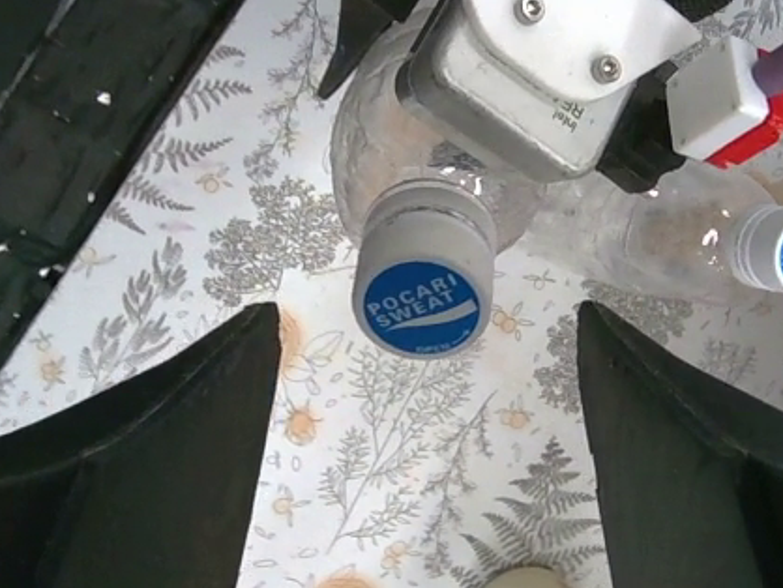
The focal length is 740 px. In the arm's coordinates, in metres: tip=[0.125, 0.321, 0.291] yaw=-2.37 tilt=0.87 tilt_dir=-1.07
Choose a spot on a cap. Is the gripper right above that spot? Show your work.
Cap: pixel (426, 255)
Spot straight below the gripper: (420, 316)
Error right in the picture ≈ 0.000 m
Error up in the picture ≈ 0.013 m
Picture right, in the arm's axes = (cos(yaw), sin(yaw)) = (cos(-2.37), sin(-2.37)) = (-0.717, -0.697)
Picture up, in the arm's axes = (-sin(yaw), cos(yaw)) = (0.697, -0.717)
Move = error right · picture right + error up · picture up = 0.000 · (-0.717, -0.697) + 0.013 · (0.697, -0.717) = (0.009, -0.009) m
New position = tip + move = (0.125, 0.321) + (0.009, -0.009) = (0.134, 0.312) m
Distance to move = √(0.009² + (-0.009)²) = 0.013 m
Lined up (within 0.02 m)? 0.013 < 0.02, so yes
